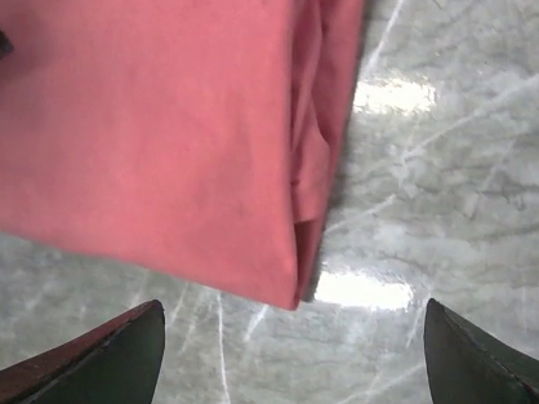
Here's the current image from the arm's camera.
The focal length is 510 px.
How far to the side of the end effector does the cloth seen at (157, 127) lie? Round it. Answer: 7 cm left
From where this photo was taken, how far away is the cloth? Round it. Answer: 26 cm
